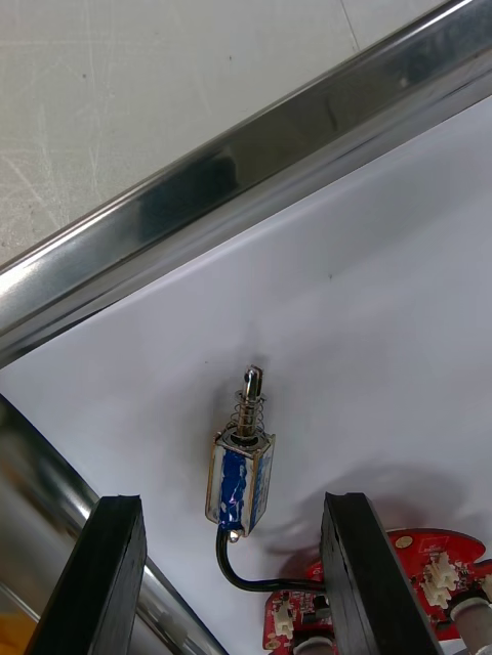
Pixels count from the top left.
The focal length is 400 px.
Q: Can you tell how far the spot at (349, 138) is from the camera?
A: 88 mm
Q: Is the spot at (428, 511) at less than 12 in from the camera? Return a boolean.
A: true
